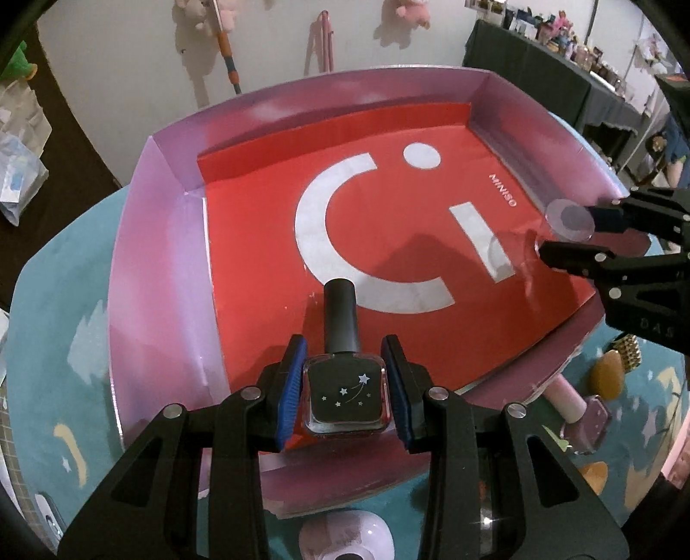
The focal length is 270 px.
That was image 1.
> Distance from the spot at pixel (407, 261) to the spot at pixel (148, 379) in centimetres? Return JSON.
{"answer_cm": 15.3}
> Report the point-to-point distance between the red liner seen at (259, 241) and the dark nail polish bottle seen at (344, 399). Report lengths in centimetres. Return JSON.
{"answer_cm": 11.5}
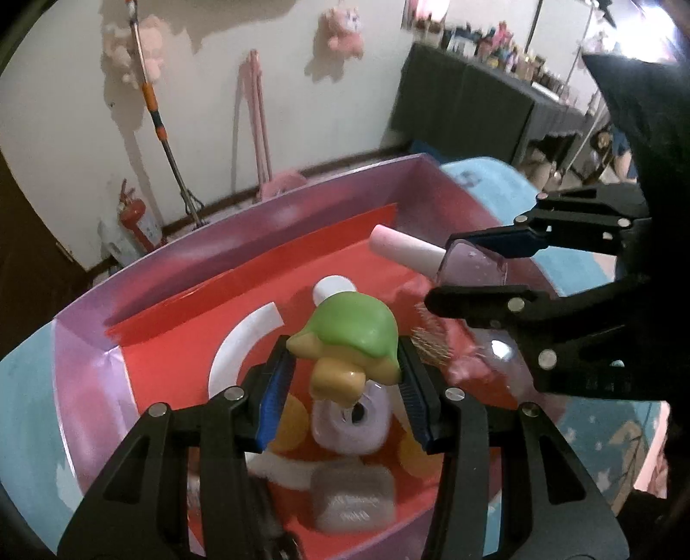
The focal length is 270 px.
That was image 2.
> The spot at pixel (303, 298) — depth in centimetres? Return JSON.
{"answer_cm": 19.4}
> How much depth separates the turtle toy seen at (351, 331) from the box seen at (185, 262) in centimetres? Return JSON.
{"answer_cm": 5.5}
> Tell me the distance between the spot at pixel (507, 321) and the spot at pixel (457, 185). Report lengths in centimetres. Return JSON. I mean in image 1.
{"answer_cm": 11.1}
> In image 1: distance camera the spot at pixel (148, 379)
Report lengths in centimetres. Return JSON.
{"answer_cm": 8.3}
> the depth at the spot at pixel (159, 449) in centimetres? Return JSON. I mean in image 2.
{"answer_cm": 4.5}
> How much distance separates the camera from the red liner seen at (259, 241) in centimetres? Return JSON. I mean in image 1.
{"answer_cm": 16.9}
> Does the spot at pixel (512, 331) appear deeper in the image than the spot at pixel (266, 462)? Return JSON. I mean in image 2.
{"answer": false}
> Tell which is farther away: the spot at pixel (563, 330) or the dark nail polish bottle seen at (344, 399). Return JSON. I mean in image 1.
{"answer": "spot at pixel (563, 330)"}
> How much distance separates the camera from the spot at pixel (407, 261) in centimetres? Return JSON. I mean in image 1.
{"answer_cm": 16.1}
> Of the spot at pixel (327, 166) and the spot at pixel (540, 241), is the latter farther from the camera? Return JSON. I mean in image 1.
{"answer": false}
